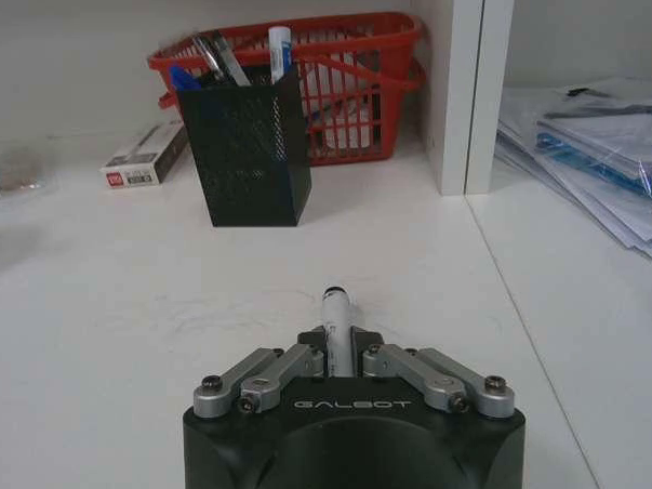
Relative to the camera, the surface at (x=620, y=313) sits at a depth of 23 cm.
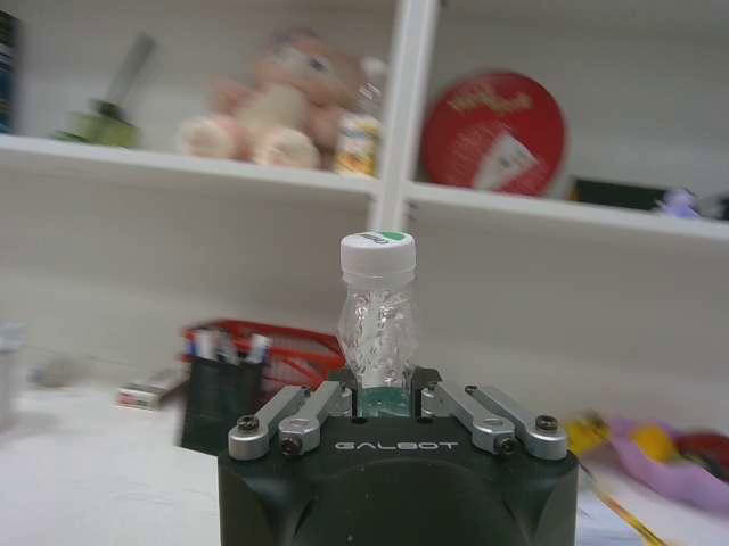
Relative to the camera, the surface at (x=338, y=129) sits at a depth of 65 cm.
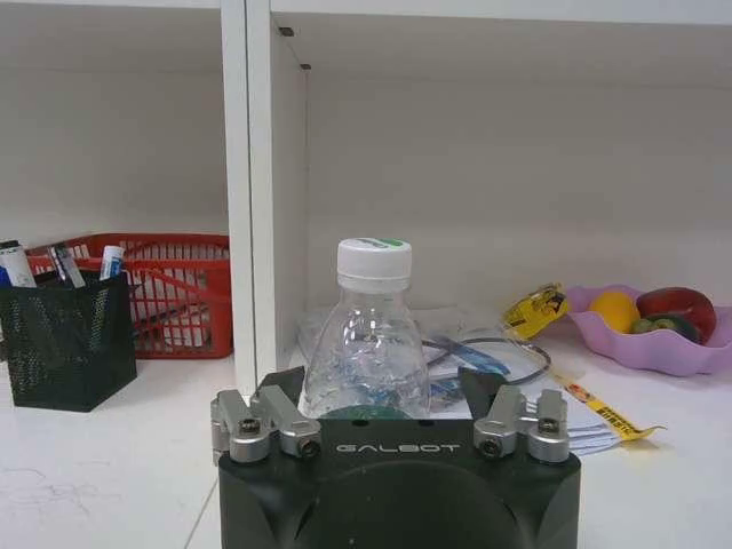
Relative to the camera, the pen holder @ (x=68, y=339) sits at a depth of 37 cm.
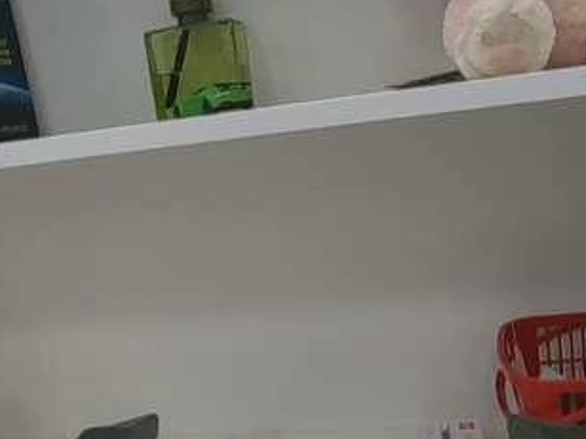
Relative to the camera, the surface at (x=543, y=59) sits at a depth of 51 cm.
